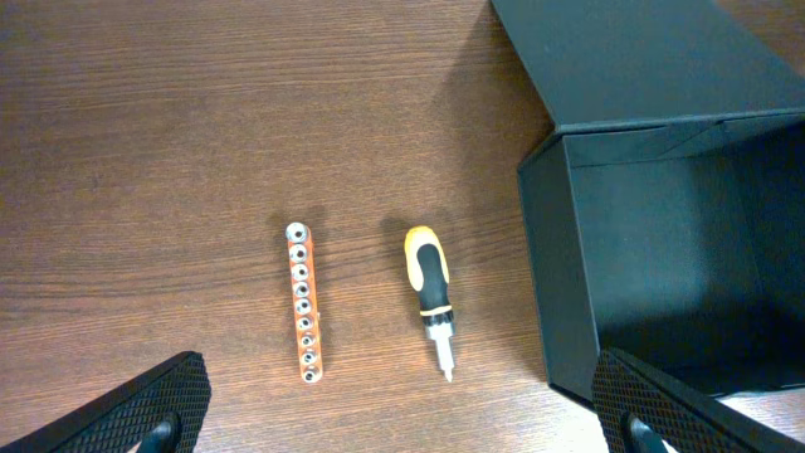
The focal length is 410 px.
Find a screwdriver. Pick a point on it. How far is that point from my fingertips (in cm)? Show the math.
Where the fingertips would meet: pixel (399, 372), depth ~ 9.5 cm
Screwdriver: pixel (429, 277), depth ~ 30.3 cm
Ahead = object depth - fingertip depth = 30.3 - 9.5 = 20.8 cm
Right of the fingertips ~ 2.0 cm
Down from the fingertips ~ 0.3 cm
Distance = sqrt(ahead**2 + right**2 + down**2) = sqrt(20.8**2 + 2.0**2 + 0.3**2) = 20.9 cm
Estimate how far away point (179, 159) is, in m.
0.336
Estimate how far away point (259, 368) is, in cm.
31.3
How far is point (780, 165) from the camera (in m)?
0.320
